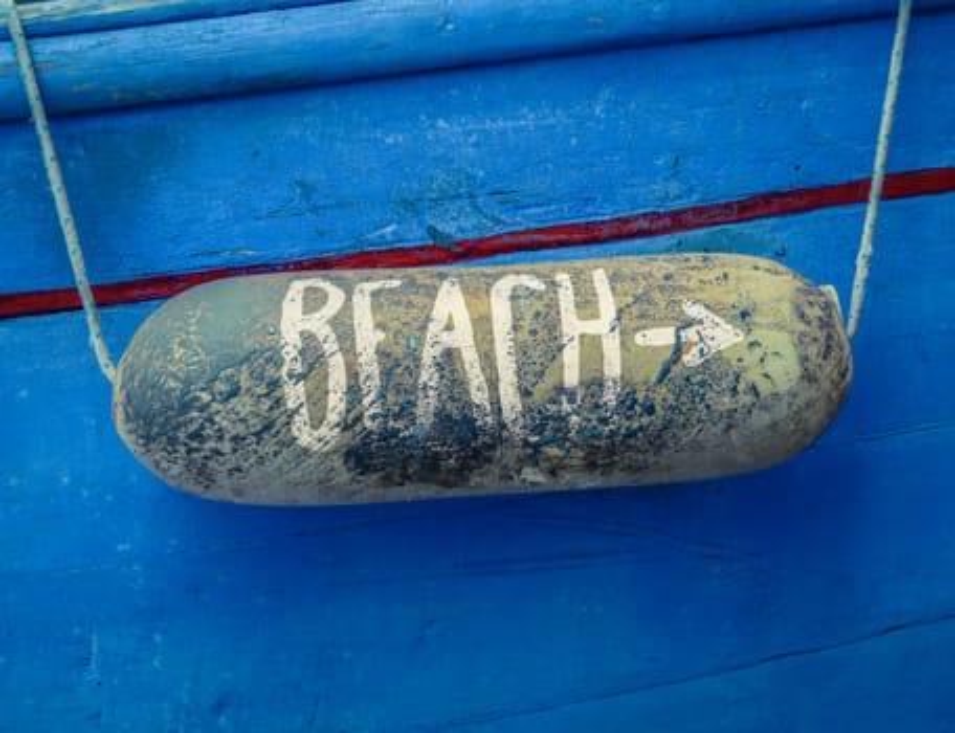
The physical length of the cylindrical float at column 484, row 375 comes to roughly 49 centimetres.
